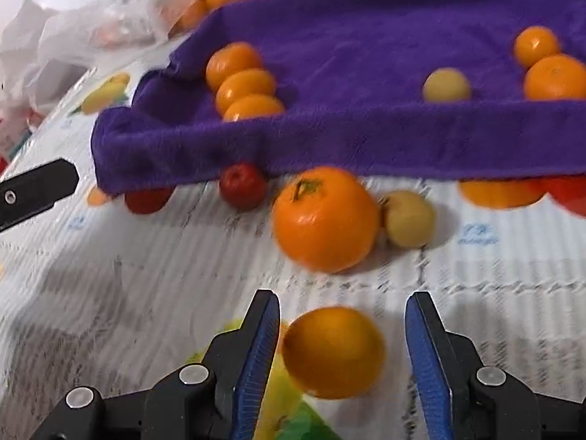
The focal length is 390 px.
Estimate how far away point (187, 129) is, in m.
0.19
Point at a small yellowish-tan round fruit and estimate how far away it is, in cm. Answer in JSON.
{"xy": [408, 217], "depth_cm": 15.3}
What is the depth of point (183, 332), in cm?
15.3
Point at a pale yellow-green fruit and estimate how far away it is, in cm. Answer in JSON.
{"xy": [446, 84], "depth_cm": 19.7}
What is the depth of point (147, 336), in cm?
15.4
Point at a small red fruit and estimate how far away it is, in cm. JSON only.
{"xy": [242, 185], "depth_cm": 18.7}
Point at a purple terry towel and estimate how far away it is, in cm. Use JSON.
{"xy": [398, 39], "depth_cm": 28.2}
